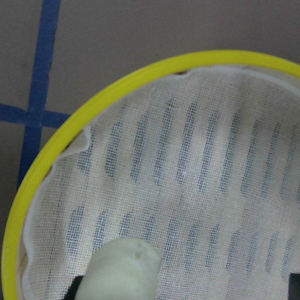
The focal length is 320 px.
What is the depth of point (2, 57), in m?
0.190
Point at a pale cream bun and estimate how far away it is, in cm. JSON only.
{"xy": [119, 283], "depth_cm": 12.2}
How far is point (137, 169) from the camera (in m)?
0.191
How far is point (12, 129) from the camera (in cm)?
19.6
